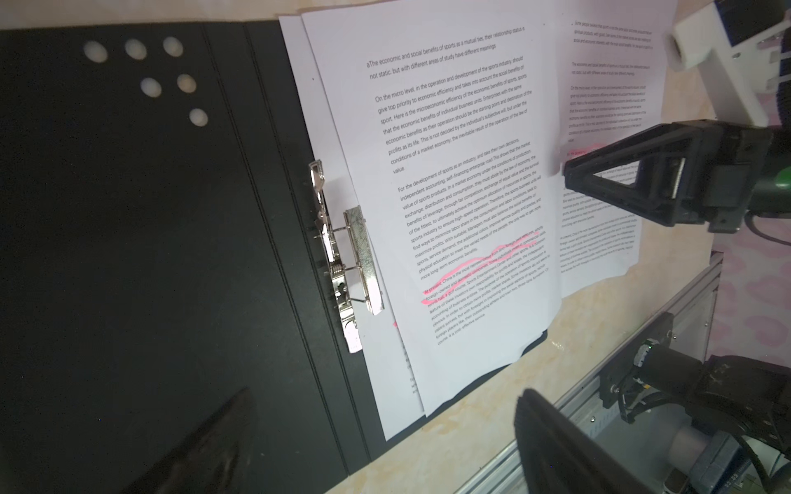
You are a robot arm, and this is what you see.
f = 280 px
Input: If the arm on the image's right takes whichever of the two is further right, which does it take, the metal spine clip or the pink highlight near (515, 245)?
[A] the metal spine clip
[B] the pink highlight
Output: [B]
Input: Starting above the metal spine clip, does the gripper need to move left in the image to reach the pink highlight?
[A] no
[B] yes
Output: [A]
